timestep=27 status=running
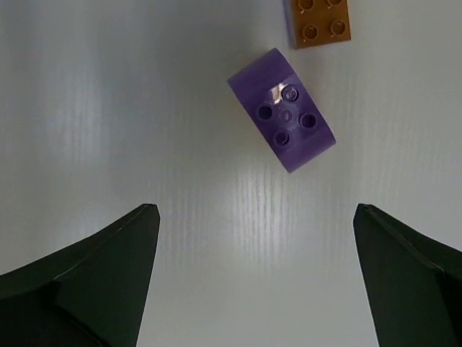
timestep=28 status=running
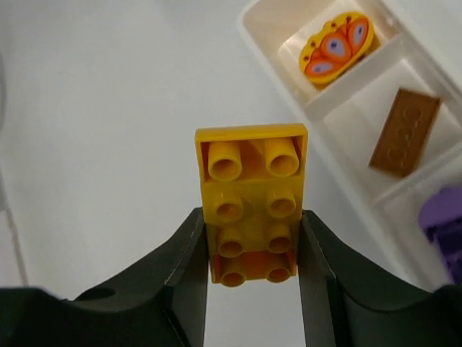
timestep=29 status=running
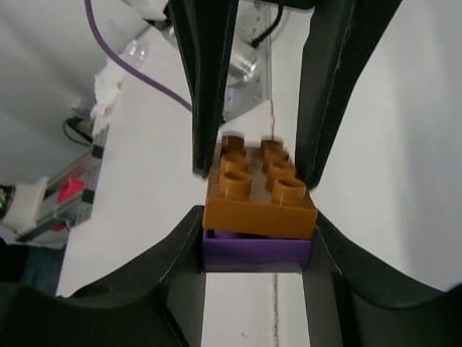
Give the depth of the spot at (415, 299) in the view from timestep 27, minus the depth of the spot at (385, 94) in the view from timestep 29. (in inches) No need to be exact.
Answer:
-11in.
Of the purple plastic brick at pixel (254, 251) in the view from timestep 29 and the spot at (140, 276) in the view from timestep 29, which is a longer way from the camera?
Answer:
The purple plastic brick at pixel (254, 251) in the view from timestep 29.
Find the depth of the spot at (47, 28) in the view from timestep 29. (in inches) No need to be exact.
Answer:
~42in.
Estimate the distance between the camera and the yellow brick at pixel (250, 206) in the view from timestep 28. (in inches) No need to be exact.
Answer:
~5in.
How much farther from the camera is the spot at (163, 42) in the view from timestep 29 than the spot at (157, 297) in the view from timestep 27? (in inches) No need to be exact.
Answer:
23in.
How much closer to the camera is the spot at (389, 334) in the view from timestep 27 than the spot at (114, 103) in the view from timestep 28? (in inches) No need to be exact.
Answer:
13in.
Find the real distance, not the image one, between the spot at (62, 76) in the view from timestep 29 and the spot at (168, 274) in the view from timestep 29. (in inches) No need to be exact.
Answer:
~51in.
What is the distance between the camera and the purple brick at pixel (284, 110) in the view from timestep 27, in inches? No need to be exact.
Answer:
~8in.
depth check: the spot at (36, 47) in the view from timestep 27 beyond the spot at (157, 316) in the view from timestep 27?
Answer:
No.
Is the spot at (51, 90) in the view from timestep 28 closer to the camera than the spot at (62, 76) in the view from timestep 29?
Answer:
Yes.
